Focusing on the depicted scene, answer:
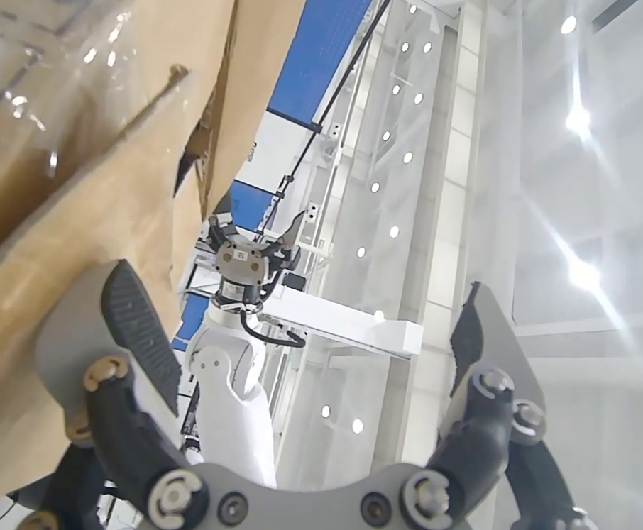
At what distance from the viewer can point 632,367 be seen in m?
3.616

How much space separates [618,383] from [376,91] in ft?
22.898

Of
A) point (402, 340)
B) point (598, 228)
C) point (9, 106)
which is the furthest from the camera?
point (402, 340)

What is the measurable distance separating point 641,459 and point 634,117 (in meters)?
3.842

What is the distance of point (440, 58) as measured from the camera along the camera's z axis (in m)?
6.961

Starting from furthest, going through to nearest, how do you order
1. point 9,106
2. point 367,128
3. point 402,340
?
1. point 367,128
2. point 402,340
3. point 9,106

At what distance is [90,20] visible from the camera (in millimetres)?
71

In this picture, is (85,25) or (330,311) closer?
(85,25)

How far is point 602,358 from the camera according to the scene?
12.780 ft

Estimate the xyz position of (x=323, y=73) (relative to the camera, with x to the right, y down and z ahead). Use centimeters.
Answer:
(1.2, -142.8, 252.5)

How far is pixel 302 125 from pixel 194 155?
300.3 centimetres

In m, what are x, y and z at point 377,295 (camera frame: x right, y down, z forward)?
(1.086, 0.589, 6.572)

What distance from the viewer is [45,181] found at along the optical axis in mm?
69

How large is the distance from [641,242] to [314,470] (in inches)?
245.09

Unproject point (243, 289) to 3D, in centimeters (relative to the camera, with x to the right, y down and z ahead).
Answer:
(-10.5, 3.4, 45.6)

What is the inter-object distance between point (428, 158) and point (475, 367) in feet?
23.817

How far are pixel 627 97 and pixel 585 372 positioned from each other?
133.26 inches

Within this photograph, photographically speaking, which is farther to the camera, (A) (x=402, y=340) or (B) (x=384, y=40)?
(B) (x=384, y=40)

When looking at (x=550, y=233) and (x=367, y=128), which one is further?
(x=367, y=128)

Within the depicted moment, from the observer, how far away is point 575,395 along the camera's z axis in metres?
4.046

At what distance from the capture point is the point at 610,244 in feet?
13.075

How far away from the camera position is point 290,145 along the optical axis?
333.2 centimetres

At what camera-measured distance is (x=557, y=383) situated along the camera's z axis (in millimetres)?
4247
